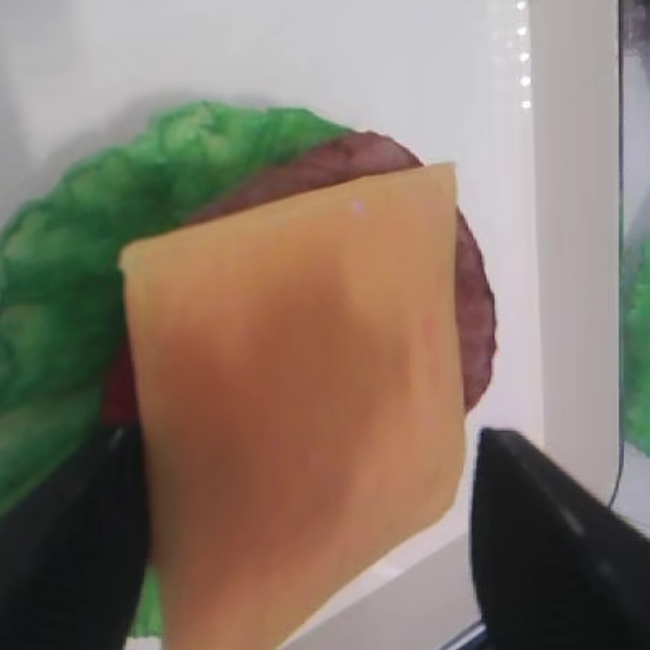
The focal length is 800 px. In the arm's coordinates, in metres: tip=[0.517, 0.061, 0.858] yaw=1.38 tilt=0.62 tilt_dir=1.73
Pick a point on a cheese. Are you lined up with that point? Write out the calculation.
Cheese: at (290, 441)
Spot straight below the gripper: (255, 425)
Error right in the image: about 0.008 m
Error up in the image: about -0.005 m
Image right, in the arm's axes = (cos(yaw), sin(yaw)) = (cos(1.38), sin(1.38)) = (0.190, 0.982)
Image up, in the arm's axes = (-sin(yaw), cos(yaw)) = (-0.982, 0.190)
Move = error right * image right + error up * image up = 0.008 * (0.190, 0.982) + (-0.005) * (-0.982, 0.190) = (0.006, 0.007) m
New position = tip + move = (0.517, 0.061) + (0.006, 0.007) = (0.523, 0.068) m
Distance to move = sqrt(0.006^2 + 0.007^2) = 0.009 m
Lined up (within 0.02 m)? 0.009 < 0.02, so yes
